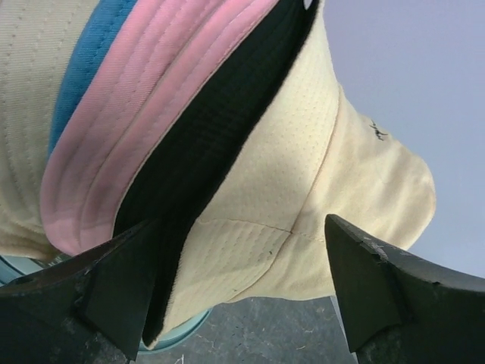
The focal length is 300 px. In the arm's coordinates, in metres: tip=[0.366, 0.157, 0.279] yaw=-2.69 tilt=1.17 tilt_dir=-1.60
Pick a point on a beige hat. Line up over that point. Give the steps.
Beige hat: at (41, 30)
Where the gripper would land: (242, 219)
Gap right in the picture ≈ -0.085 m
Gap up in the picture ≈ 0.070 m
Picture right, in the arm's axes = (cos(yaw), sin(yaw)) = (cos(-2.69), sin(-2.69)) = (-0.900, -0.436)
Picture up, in the arm's axes = (-sin(yaw), cos(yaw)) = (0.436, -0.900)
Move = gap right * picture right + gap up * picture up = -0.085 * (-0.900, -0.436) + 0.070 * (0.436, -0.900) = (0.107, -0.026) m
New position = tip + move = (0.366, 0.157) + (0.107, -0.026) = (0.473, 0.131) m
Length of the move = sqrt(0.107^2 + (-0.026)^2) = 0.110 m
Lined up already (within 0.02 m)? 0.110 >= 0.02, so no
